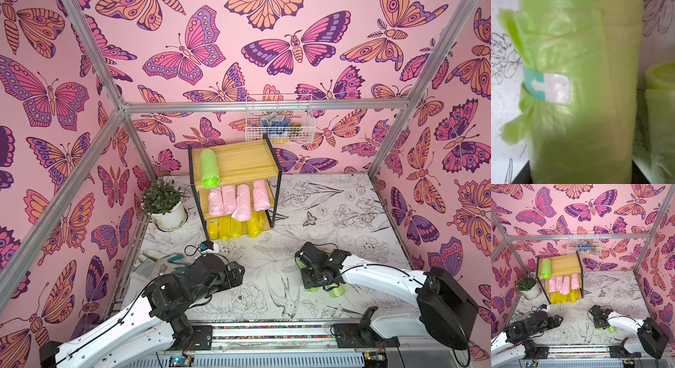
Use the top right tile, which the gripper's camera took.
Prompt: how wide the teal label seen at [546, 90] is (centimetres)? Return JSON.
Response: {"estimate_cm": 1.0}

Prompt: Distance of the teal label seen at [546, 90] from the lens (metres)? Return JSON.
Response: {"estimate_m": 0.059}

